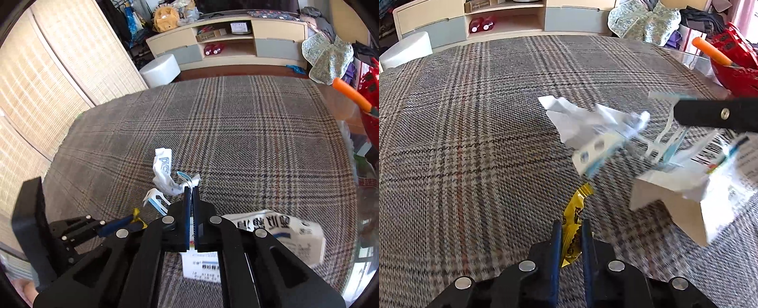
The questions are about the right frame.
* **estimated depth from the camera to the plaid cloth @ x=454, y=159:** 0.16 meters
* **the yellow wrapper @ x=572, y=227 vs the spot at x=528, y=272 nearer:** the spot at x=528, y=272
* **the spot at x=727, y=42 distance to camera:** 0.30 meters
